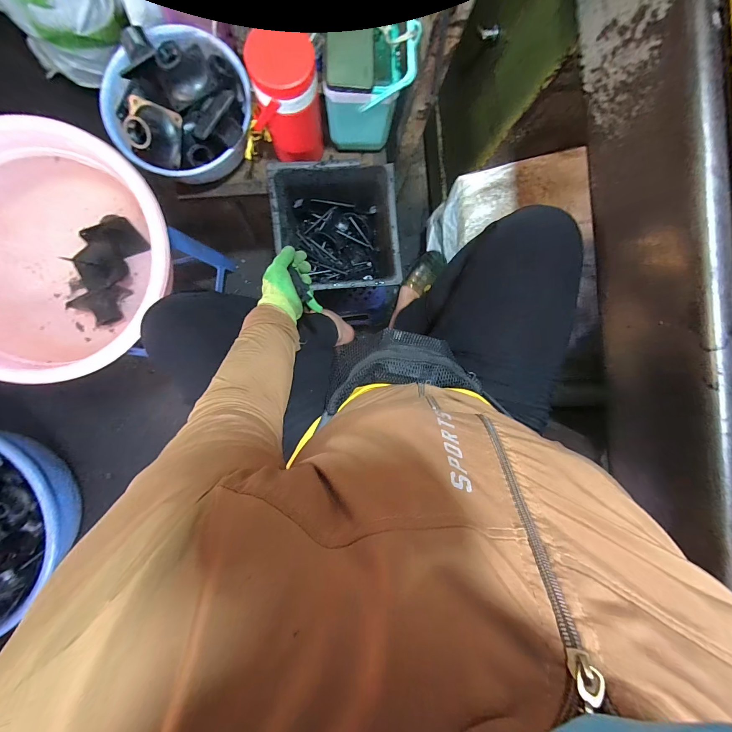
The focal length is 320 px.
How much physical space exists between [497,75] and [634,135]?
45.6 centimetres

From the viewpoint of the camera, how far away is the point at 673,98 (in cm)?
35.0

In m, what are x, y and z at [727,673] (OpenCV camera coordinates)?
(0.142, 0.121, 0.126)

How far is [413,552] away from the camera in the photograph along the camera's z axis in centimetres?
13.1

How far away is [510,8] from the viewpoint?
62.9cm

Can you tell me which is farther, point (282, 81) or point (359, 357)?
point (282, 81)

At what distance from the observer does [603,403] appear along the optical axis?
472 mm

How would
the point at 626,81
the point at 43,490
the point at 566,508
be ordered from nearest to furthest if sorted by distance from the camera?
the point at 566,508, the point at 626,81, the point at 43,490

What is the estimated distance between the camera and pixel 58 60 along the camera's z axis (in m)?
0.957

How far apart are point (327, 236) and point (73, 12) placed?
0.847m

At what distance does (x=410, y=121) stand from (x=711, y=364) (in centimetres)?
61.3

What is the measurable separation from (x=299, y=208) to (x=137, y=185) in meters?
0.299

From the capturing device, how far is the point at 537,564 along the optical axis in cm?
14.5

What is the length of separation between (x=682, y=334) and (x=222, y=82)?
835 mm

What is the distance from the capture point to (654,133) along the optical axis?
371mm

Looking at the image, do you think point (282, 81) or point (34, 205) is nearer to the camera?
point (282, 81)

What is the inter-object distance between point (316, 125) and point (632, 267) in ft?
2.016

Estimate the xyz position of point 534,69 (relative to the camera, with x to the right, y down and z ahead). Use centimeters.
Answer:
(30.3, -53.5, 57.6)

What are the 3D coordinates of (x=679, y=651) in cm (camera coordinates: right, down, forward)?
(12.4, 11.2, 12.6)

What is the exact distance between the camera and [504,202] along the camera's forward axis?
2.562ft

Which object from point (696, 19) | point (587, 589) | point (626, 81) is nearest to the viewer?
point (587, 589)

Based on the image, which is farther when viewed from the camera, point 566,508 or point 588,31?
point 588,31

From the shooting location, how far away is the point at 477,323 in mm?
486
